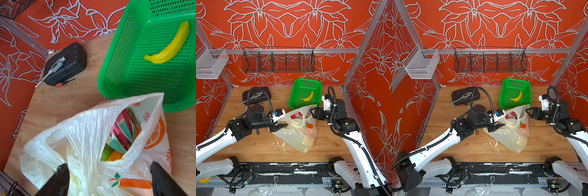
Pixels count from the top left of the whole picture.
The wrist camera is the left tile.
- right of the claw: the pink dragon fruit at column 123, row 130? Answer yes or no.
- yes
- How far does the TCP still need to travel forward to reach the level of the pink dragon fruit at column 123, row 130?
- 13.7 centimetres
